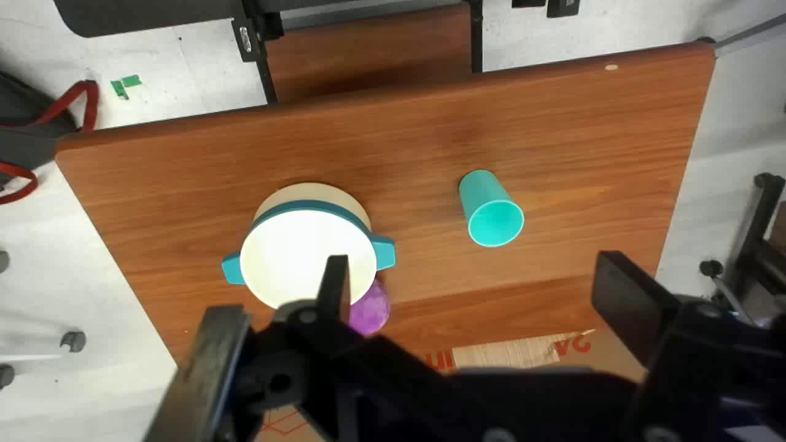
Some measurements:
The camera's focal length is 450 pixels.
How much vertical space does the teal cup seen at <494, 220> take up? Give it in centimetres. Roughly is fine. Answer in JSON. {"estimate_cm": 6}
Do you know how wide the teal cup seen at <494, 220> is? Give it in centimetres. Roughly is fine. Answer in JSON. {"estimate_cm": 4}
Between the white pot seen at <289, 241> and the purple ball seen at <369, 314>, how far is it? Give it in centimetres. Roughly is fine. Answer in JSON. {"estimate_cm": 12}
